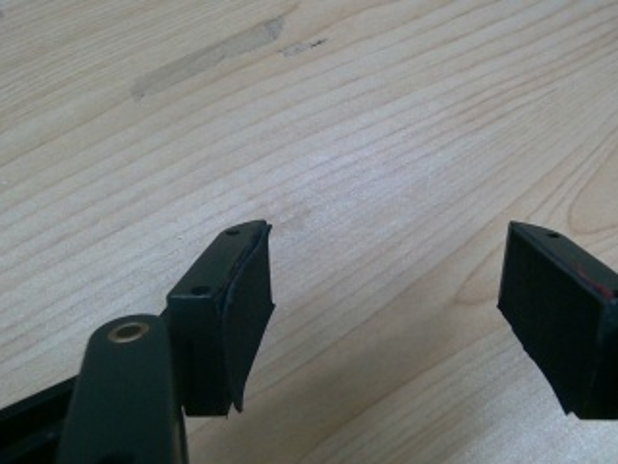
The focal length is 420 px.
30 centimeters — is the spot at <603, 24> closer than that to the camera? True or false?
true
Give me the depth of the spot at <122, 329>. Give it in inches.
2.7 inches
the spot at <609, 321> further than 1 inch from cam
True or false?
true
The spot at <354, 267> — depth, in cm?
12.8 centimeters
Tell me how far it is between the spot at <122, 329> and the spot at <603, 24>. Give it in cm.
19.8 centimeters
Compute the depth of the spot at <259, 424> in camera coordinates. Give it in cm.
11.5 centimeters
